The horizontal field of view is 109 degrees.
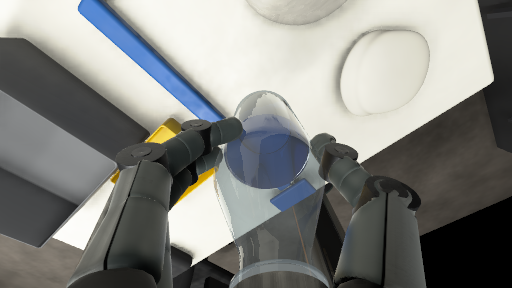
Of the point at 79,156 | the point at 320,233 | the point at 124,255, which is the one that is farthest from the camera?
the point at 320,233

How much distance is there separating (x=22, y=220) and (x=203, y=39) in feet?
1.982

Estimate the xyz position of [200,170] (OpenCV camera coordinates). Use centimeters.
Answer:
(-3.5, 1.7, 11.7)

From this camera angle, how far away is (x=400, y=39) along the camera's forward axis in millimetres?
330

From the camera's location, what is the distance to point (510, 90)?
104.1cm

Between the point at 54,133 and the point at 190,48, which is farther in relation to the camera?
the point at 54,133

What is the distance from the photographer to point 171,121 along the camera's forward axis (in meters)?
0.406

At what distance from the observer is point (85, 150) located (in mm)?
455

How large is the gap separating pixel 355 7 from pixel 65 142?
2.268ft

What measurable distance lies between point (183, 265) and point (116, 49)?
0.667 metres

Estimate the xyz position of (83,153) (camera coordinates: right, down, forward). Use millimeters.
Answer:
(-429, 24, 459)

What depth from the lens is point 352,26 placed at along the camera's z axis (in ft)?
1.142

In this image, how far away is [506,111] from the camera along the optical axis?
3.763 ft

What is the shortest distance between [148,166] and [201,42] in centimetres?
35.7

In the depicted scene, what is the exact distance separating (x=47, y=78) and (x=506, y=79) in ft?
6.232

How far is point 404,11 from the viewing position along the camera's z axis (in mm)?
339

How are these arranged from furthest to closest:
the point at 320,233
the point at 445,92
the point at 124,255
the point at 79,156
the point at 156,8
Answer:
the point at 320,233 → the point at 79,156 → the point at 445,92 → the point at 156,8 → the point at 124,255

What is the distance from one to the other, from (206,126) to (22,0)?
0.488 metres

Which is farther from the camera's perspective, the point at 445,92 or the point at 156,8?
the point at 445,92

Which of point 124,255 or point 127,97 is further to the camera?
point 127,97

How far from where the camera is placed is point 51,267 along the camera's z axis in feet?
6.516

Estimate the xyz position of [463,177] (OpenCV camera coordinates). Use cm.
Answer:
(174.7, 28.2, 155.1)

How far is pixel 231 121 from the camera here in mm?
111
